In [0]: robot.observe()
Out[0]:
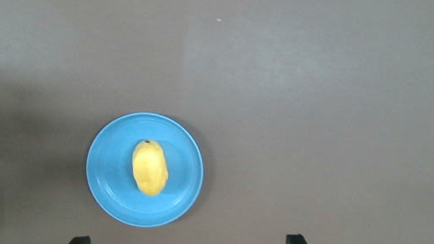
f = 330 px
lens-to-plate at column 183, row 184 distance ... 57.6 cm
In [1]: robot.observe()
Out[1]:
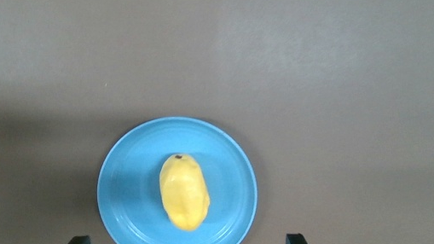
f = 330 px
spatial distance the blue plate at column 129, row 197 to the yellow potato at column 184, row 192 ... 9.9 cm
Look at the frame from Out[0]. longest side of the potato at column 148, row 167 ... 9.1 cm
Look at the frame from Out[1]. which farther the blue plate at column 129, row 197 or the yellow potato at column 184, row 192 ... the blue plate
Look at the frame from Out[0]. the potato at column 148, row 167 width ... 5.5 cm
